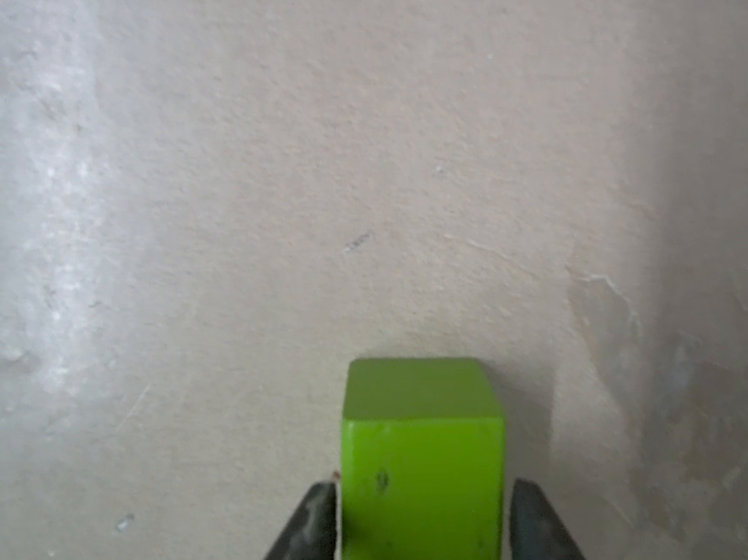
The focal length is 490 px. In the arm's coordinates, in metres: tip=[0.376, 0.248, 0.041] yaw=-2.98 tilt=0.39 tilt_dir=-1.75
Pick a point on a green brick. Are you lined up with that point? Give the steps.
Green brick: at (424, 418)
Going straight down, the gripper lands at: (418, 520)
Gap right in the image ≈ 0.001 m
Gap up in the image ≈ 0.022 m
Image right, in the arm's axes = (cos(yaw), sin(yaw)) = (cos(-2.98), sin(-2.98)) = (-0.987, -0.161)
Image up, in the arm's axes = (-sin(yaw), cos(yaw)) = (0.161, -0.987)
Move = gap right · image right + gap up · image up = 0.001 · (-0.987, -0.161) + 0.022 · (0.161, -0.987) = (0.003, -0.022) m
Target = tip + move = (0.376, 0.248) + (0.003, -0.022) = (0.379, 0.226) m
Distance to move = √(0.003² + (-0.022)²) = 0.022 m
Lined up (within 0.02 m)? 0.022 ≥ 0.02, so no
